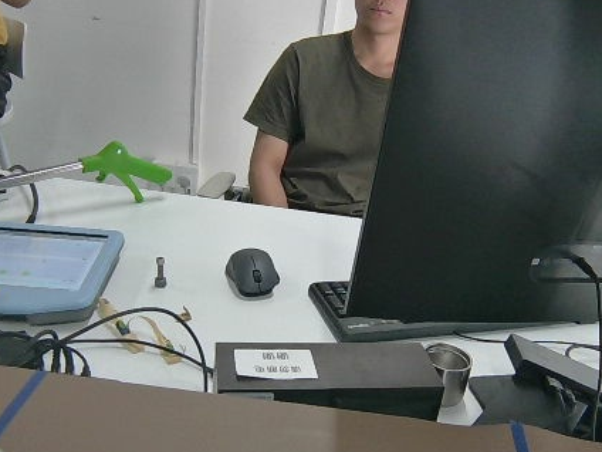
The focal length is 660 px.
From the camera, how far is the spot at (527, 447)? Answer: 52 cm
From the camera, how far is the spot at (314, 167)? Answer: 153 cm
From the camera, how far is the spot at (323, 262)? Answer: 103 cm
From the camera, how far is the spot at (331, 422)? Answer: 53 cm
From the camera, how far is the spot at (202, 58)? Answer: 234 cm
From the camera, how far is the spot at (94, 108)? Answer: 244 cm
